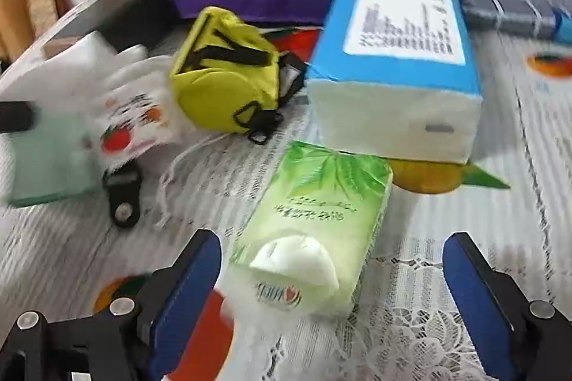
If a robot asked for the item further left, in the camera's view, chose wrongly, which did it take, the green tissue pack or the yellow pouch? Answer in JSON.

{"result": "the green tissue pack"}

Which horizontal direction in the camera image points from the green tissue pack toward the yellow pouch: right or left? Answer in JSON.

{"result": "left"}

